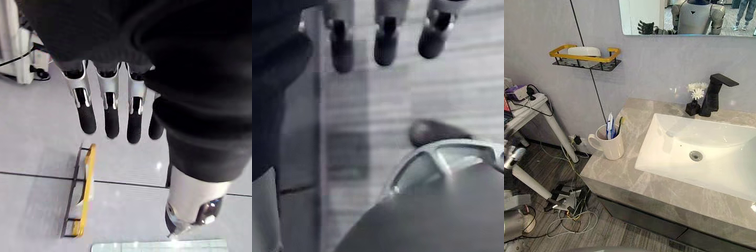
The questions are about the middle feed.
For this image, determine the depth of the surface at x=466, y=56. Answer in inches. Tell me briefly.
The distance between the lens and the surface at x=466, y=56 is 21.7 in.

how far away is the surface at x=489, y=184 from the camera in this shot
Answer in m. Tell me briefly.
The surface at x=489, y=184 has a depth from the camera of 0.169 m.

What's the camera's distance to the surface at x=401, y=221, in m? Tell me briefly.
From where the picture was taken, the surface at x=401, y=221 is about 0.132 m away.

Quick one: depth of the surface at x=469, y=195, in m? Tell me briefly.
From the lens, the surface at x=469, y=195 is about 0.156 m away.

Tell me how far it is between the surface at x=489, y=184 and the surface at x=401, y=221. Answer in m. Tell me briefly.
The 3D distance between the surface at x=489, y=184 and the surface at x=401, y=221 comes to 0.065 m.

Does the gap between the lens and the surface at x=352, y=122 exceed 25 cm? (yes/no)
Yes.

